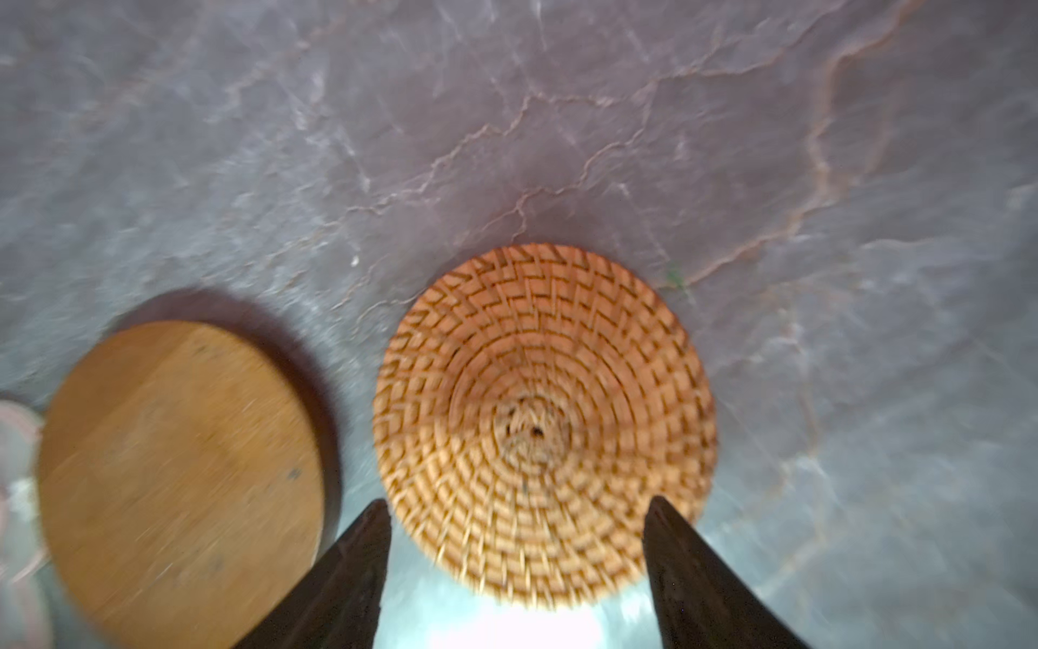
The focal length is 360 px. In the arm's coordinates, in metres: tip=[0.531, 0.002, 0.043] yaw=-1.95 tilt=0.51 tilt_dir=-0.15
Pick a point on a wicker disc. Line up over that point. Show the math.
Wicker disc: pixel (540, 416)
Where the gripper would land: (523, 490)
Gap right in the picture: about 0.005 m
Gap up in the picture: about 0.022 m
Picture right, in the arm's axes = (cos(yaw), sin(yaw)) = (cos(-1.95), sin(-1.95)) = (-0.370, -0.929)
Picture up, in the arm's axes = (-sin(yaw), cos(yaw)) = (0.929, -0.370)
Move = gap right * picture right + gap up * picture up = 0.005 * (-0.370, -0.929) + 0.022 * (0.929, -0.370) = (0.019, -0.013) m
New position = tip + move = (0.531, 0.002) + (0.019, -0.013) = (0.550, -0.011) m
Length of the move = sqrt(0.019^2 + (-0.013)^2) = 0.023 m
Lined up already (within 0.02 m)? 0.023 >= 0.02, so no
